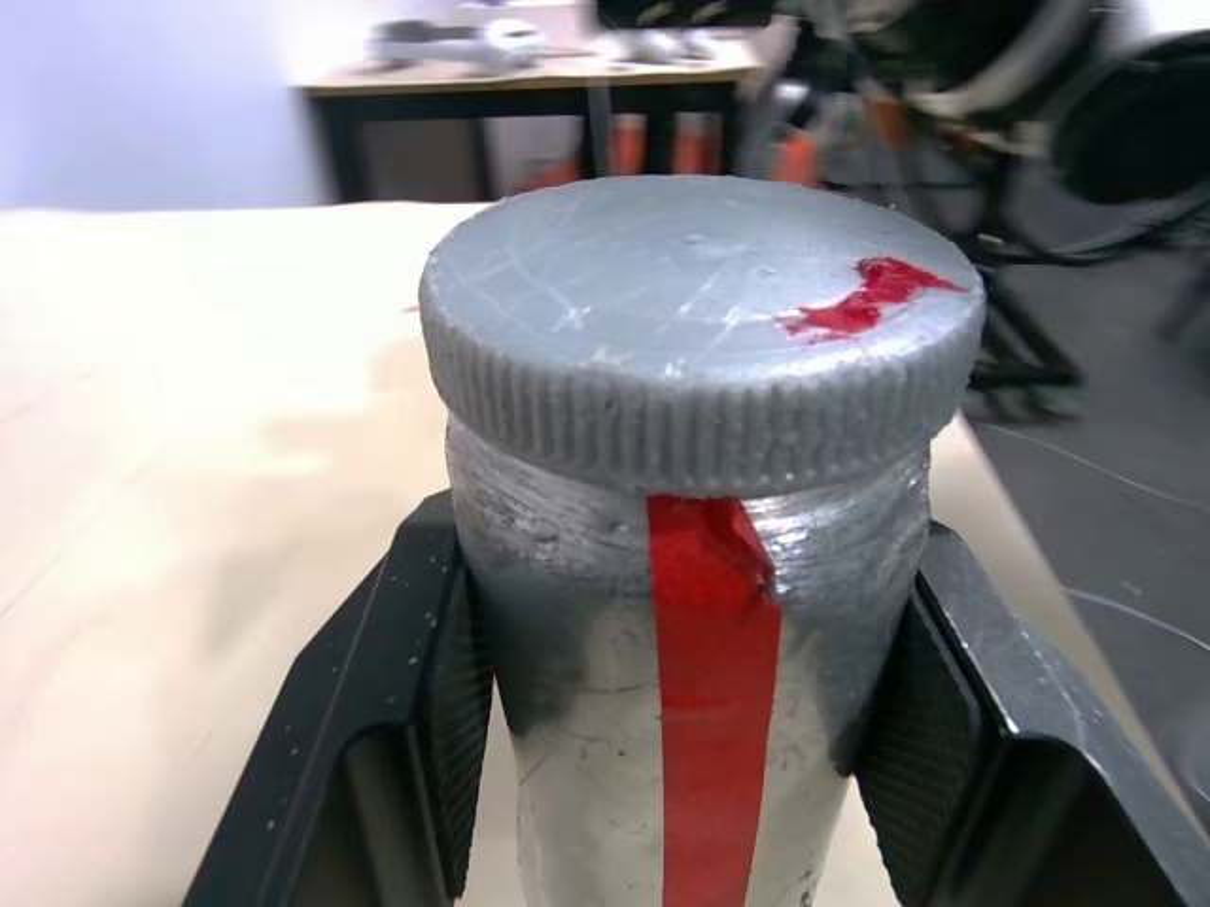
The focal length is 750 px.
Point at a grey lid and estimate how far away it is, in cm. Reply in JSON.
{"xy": [611, 322], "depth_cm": 5.8}
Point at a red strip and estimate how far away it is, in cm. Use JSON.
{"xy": [711, 571], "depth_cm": 5.7}
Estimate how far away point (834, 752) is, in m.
0.07
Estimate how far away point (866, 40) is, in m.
0.25
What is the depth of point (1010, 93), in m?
0.24
